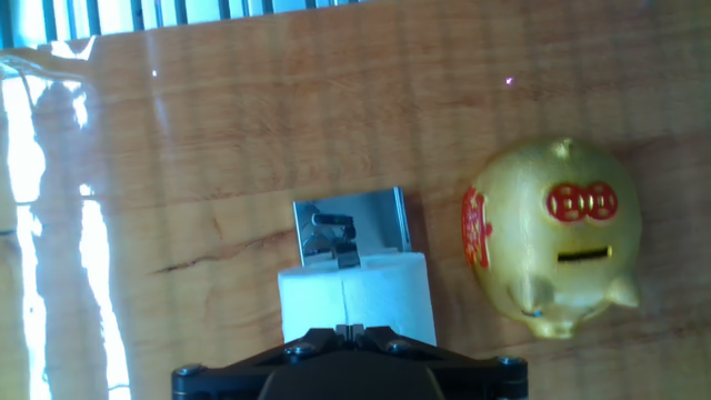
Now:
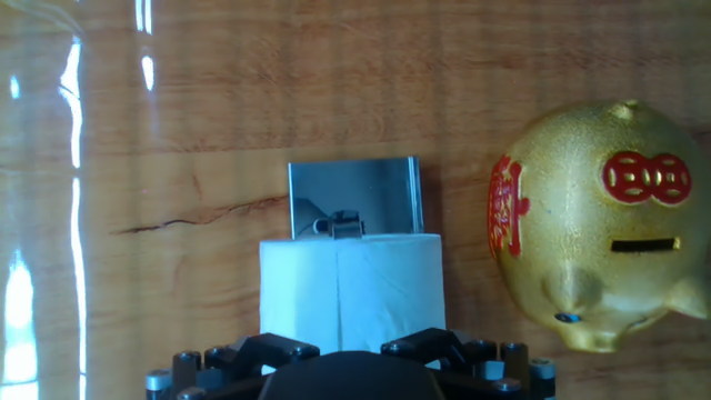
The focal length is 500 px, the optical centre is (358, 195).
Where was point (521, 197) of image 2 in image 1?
[485, 222]
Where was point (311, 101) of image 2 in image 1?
[307, 147]
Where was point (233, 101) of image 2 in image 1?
[241, 153]
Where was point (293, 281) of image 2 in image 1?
[310, 307]
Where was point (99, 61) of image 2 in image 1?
[123, 129]
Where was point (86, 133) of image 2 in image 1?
[117, 192]
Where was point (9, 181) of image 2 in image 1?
[55, 238]
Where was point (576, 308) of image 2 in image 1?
[534, 307]
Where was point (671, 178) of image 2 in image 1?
[601, 200]
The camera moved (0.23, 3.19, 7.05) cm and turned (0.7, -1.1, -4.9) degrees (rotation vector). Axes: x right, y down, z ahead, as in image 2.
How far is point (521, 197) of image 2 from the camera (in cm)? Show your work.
Same point in image 1: (485, 222)
Lens distortion: small
With the camera's turn undone = (485, 222) rotated by (-0.7, 1.1, 4.9) degrees = (492, 240)
Parallax in y = 240 - 197 = 43 px
Pixels from centre = 240 - 195 = 45 px
Depth = (focal length * move down - pixels from centre * move ahead) / parallax = (500 * 3.19 - 45 * 7.05) / 43 = (1595 - 317.25) / 43 = 1277.75 / 43 = 29.7 cm
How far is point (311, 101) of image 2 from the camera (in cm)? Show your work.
Same point in image 1: (307, 147)
Lens distortion: small
With the camera's turn undone = (307, 147) rotated by (-0.7, 1.1, 4.9) degrees = (321, 149)
Parallax in y = 149 - 101 = 48 px
Pixels from centre = 149 - 195 = -46 px
Depth = (focal length * move down - pixels from centre * move ahead) / parallax = (500 * 3.19 - (-46) * 7.05) / 48 = (1595 - (-324.3)) / 48 = 1919.3 / 48 = 40.0 cm
